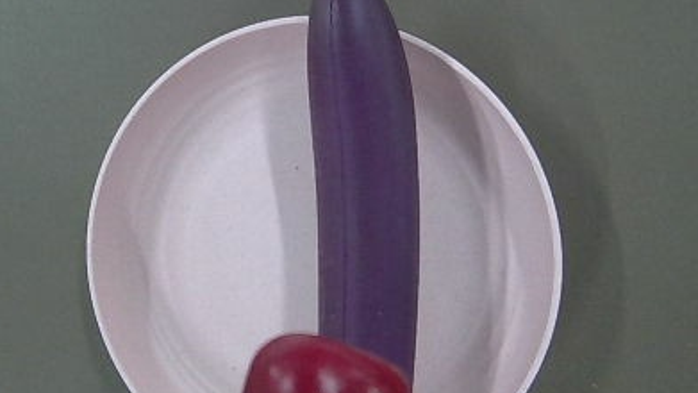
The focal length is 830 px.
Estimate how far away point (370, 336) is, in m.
0.31
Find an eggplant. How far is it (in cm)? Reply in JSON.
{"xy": [363, 115], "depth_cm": 30.5}
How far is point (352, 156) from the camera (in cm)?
30.7
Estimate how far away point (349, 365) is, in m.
0.16
